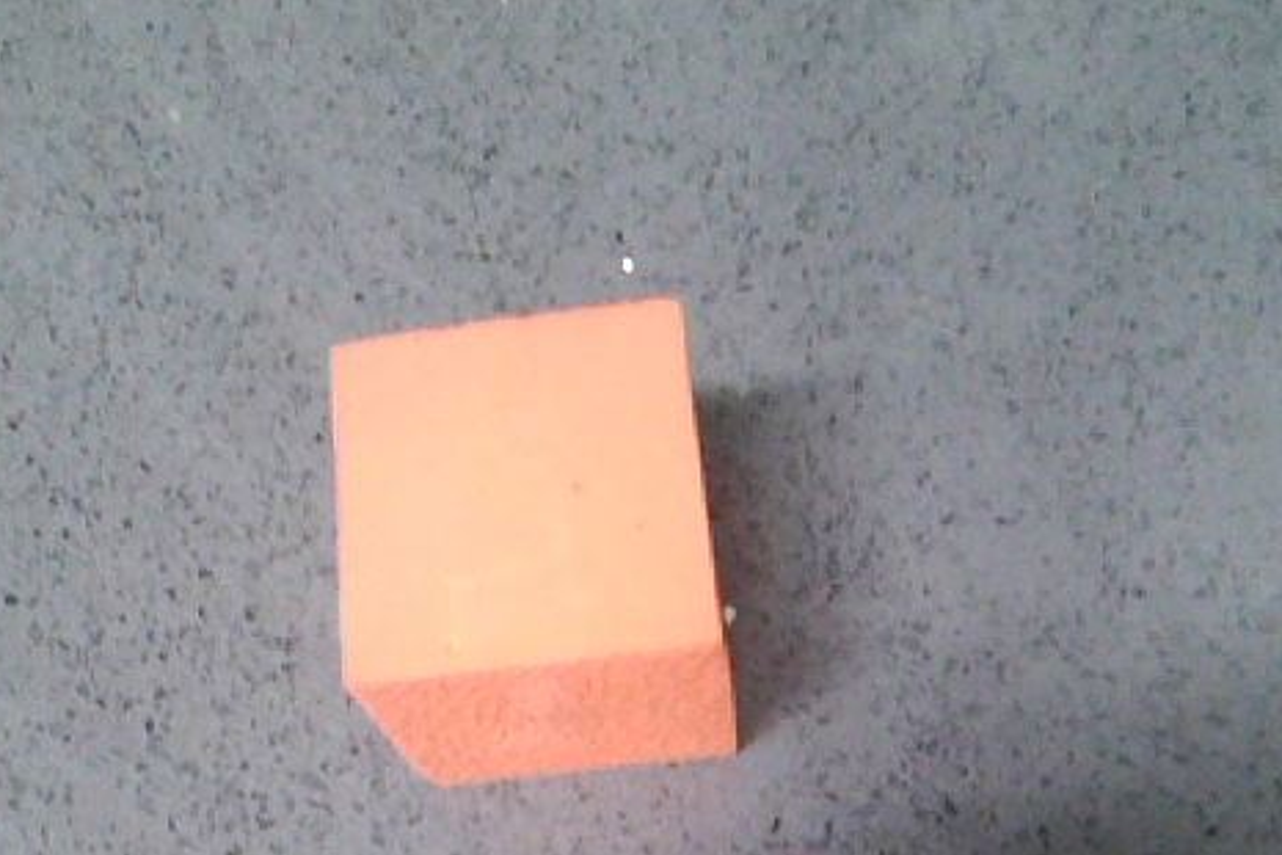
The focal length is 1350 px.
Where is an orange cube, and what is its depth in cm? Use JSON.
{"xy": [525, 533], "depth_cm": 21.2}
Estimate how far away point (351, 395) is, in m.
0.225
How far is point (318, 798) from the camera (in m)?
0.262
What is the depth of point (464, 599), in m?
0.209
